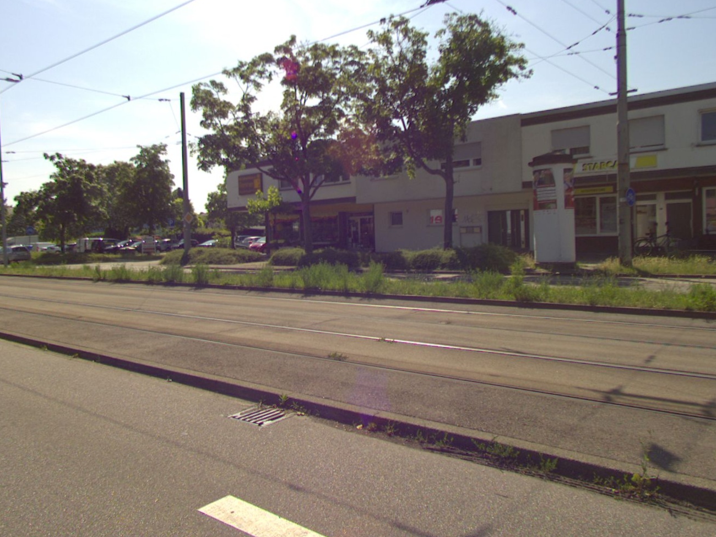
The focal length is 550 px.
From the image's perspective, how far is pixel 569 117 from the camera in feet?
87.8

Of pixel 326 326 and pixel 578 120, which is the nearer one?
pixel 326 326

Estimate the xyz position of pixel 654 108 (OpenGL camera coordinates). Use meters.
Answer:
(12.62, 6.72, -24.87)

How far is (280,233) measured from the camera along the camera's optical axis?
137ft

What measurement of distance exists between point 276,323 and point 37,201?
4454 cm

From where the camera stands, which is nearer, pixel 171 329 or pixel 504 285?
pixel 171 329

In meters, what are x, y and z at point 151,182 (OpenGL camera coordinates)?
(-17.84, 7.19, -45.52)

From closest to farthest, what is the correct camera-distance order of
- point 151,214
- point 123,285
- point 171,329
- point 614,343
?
1. point 614,343
2. point 171,329
3. point 123,285
4. point 151,214

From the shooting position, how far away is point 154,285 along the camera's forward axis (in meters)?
17.4

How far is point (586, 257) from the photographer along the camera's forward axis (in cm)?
2563

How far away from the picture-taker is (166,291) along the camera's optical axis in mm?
16117

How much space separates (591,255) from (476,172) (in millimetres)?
6873

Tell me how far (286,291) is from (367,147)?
686 inches

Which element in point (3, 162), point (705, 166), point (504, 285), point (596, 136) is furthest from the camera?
point (3, 162)

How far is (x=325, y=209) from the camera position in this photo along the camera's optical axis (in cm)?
3798

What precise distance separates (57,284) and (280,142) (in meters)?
11.1

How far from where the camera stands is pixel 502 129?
93.5 feet

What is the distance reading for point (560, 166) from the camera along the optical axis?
807 inches

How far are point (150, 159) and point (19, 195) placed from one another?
1118 centimetres

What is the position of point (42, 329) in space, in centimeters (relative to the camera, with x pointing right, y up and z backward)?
(-571, -108, -946)

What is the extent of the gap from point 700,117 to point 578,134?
15.1 ft

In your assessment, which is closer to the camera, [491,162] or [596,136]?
[596,136]

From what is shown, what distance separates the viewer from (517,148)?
28.1 metres
